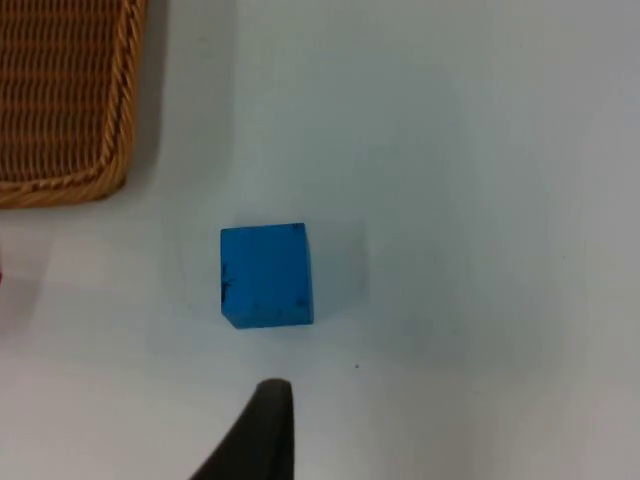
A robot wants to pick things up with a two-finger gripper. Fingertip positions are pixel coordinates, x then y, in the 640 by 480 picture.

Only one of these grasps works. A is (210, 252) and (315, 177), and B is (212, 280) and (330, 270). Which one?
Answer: B

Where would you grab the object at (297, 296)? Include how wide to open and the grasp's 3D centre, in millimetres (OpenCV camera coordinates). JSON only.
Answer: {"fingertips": [[213, 285], [329, 277]], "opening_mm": 72, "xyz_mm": [-29, 14, 372]}

